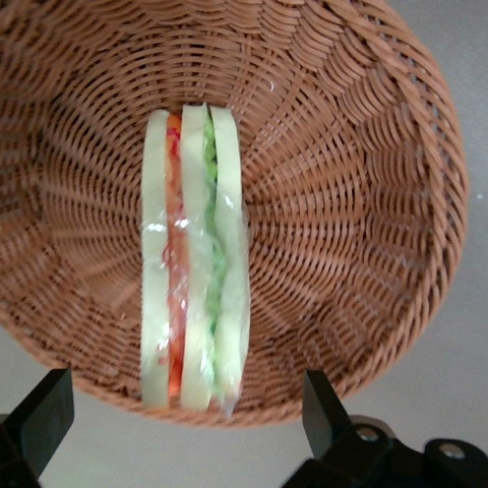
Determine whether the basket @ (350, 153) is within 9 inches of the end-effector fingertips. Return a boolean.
true
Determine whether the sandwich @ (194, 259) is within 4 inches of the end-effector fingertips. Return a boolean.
true
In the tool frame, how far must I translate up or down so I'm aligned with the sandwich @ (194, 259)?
up: 1.7 inches
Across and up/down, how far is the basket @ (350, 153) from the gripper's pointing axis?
right: 3.4 inches and up: 3.8 inches
